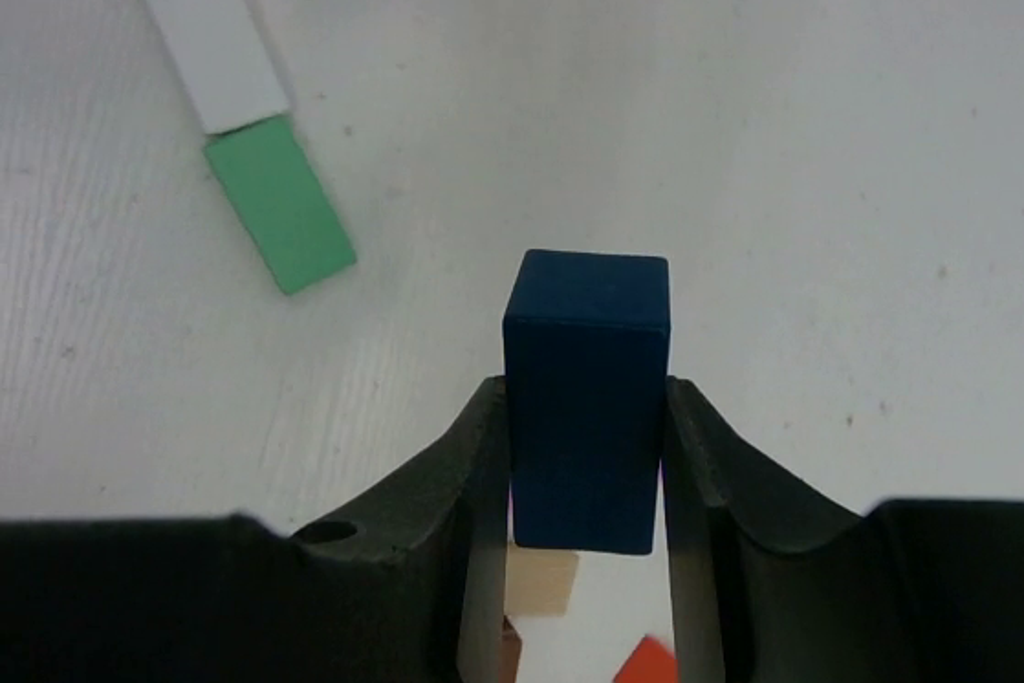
[request] If the column index for the blue block @ (588, 319) were accidentally copied from the green block @ (259, 160), would it be too large or too small, with columns numbered left to right?
[a] too large [b] too small
[reply] [b] too small
[request] If the image's left-right axis were reversed, which side of the blue block @ (588, 319) would the green block @ (259, 160) be on: right or left?
[a] right [b] left
[reply] [a] right
[request] If the photo were a map with north at the top, would the green block @ (259, 160) be south of the blue block @ (588, 319)?
[a] yes [b] no
[reply] [b] no
[request] Raising the minimum range of a depth filter until one of the blue block @ (588, 319) or the green block @ (259, 160) is dropped, which goes first?
[a] the blue block [b] the green block
[reply] [a] the blue block
[request] Compared with the green block @ (259, 160), does the blue block @ (588, 319) need the focus ring turned more toward infinity?
[a] no [b] yes
[reply] [a] no
